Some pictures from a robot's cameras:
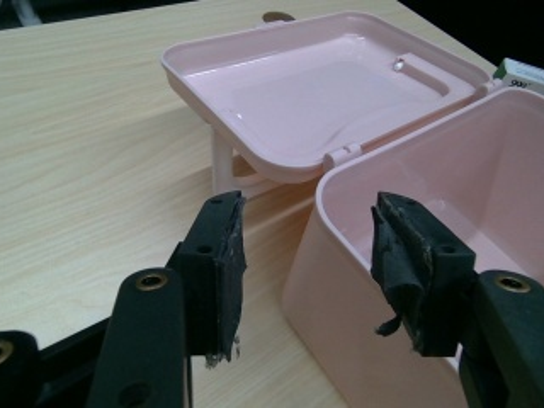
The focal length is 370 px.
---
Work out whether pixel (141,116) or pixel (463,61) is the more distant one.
pixel (141,116)
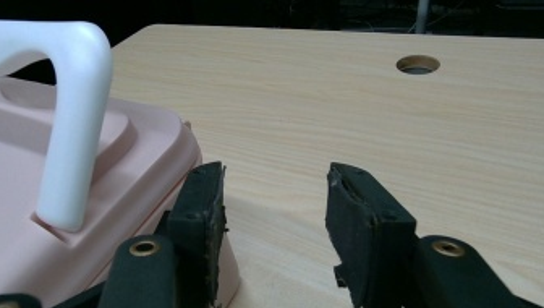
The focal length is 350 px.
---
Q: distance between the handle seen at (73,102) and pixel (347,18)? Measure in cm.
227.1
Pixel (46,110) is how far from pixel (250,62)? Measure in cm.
37.6
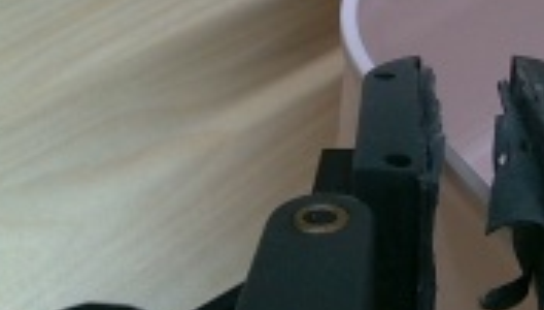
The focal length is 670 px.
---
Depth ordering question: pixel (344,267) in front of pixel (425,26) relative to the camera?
yes
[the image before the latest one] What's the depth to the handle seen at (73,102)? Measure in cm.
11.8
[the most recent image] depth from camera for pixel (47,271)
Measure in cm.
23.3
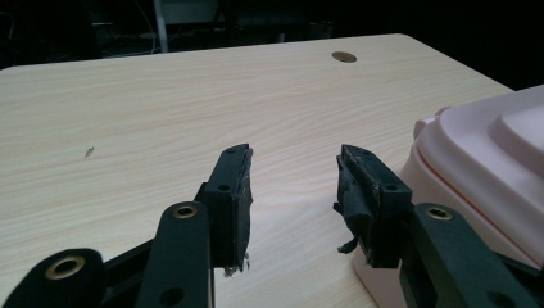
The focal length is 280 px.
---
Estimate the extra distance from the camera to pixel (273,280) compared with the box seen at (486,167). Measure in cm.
10.0
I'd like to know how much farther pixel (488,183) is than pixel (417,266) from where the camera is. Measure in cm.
4.5
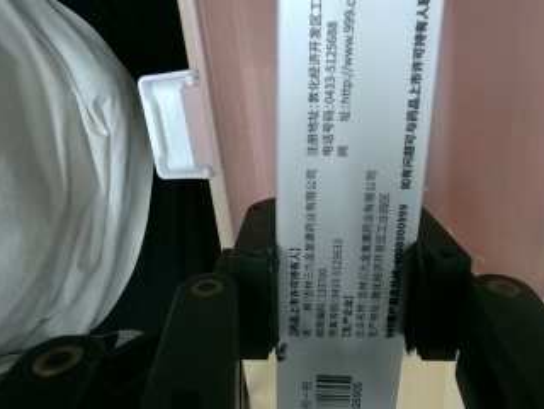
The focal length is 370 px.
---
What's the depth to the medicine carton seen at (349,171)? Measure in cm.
7.5
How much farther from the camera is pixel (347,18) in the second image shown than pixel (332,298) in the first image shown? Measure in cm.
199.0
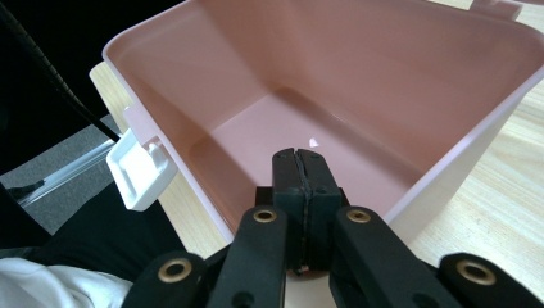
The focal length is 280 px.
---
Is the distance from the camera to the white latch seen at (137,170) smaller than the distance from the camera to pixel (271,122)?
yes
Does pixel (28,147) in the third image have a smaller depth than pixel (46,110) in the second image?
no
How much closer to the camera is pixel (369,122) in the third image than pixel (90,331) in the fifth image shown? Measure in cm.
31.4
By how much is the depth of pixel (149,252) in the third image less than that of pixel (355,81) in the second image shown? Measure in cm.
21.4
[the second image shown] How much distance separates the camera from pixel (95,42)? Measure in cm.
12.1
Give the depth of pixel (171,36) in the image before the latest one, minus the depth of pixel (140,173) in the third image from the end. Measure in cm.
5.5
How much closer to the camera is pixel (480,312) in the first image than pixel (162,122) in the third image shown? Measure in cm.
19.1
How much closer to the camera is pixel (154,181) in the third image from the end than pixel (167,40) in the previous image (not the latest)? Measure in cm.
6.0
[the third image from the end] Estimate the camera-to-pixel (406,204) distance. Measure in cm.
7.5
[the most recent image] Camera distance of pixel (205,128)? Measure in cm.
28.8
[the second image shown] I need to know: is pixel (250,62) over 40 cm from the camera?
yes
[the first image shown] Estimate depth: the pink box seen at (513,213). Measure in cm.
30.5
